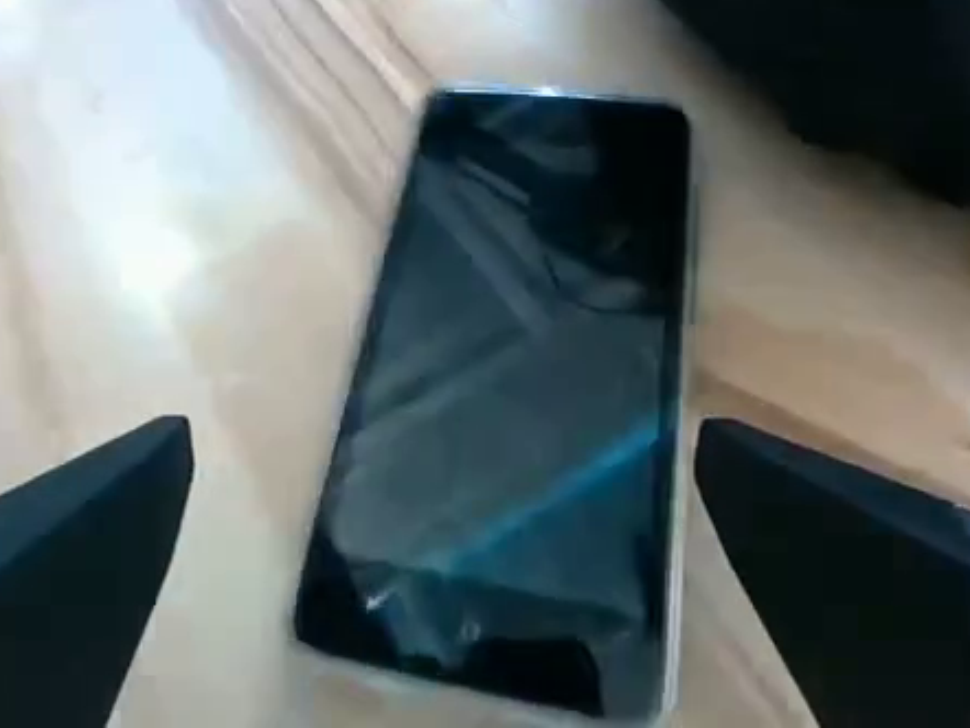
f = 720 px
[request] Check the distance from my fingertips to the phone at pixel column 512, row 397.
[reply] 5.2 centimeters
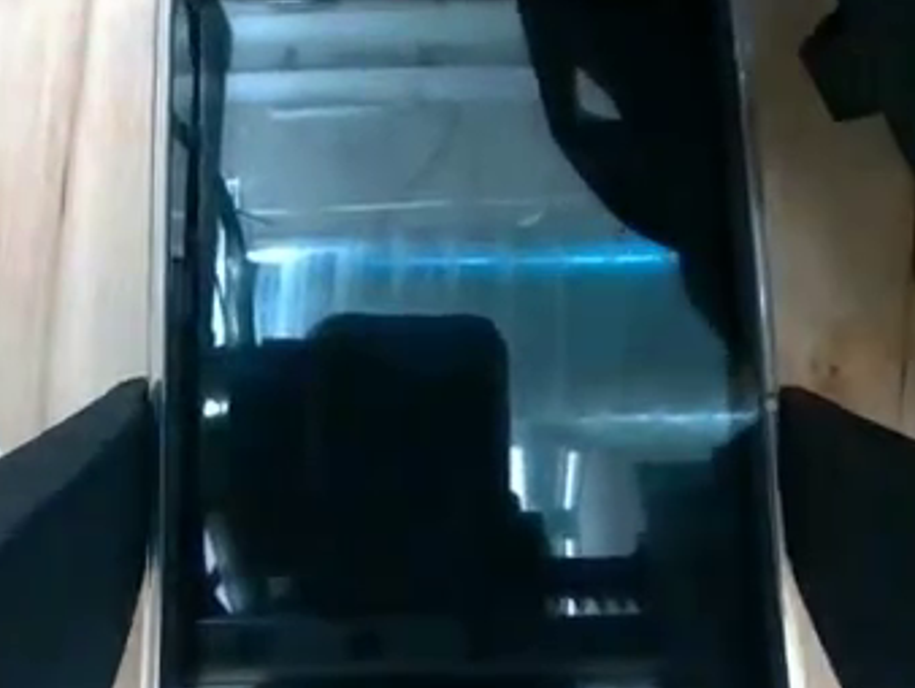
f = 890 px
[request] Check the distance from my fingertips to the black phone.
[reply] 1.9 centimeters
